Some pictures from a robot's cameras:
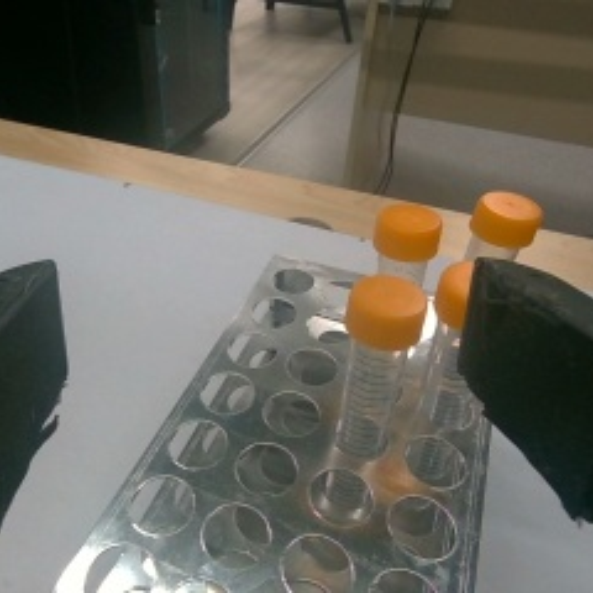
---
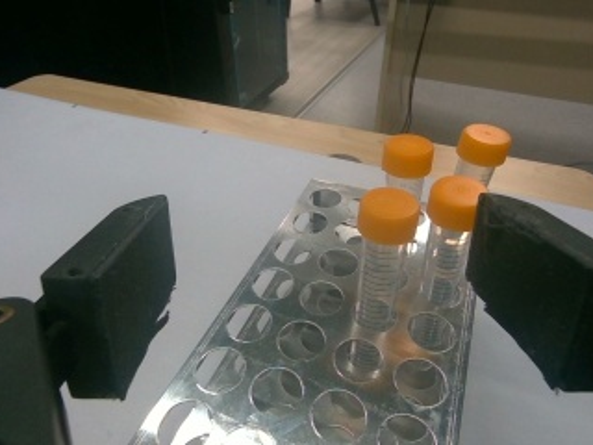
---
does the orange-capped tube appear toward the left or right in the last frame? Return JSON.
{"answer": "right"}
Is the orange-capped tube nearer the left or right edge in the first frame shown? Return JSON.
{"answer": "right"}
